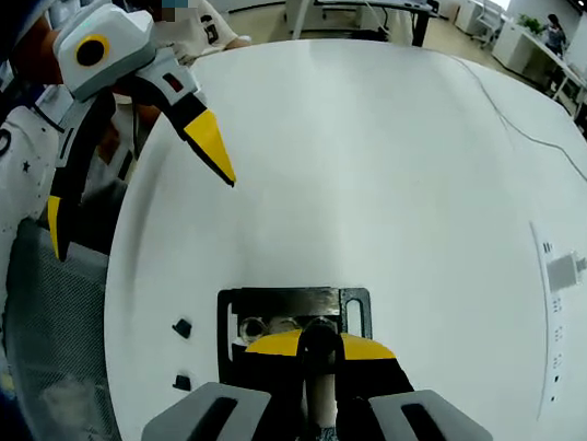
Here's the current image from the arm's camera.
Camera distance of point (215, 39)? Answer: 600 millimeters.
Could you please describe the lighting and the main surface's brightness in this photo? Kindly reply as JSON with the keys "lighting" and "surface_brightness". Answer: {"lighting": "bright indoor", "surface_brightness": "very bright"}
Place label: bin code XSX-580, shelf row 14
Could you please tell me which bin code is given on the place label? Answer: XSX-580
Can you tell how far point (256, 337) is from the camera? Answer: 144 millimeters.
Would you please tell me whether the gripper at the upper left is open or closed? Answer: The gripper at the upper left is open.
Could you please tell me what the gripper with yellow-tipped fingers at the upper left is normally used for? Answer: Grasping and holding objects
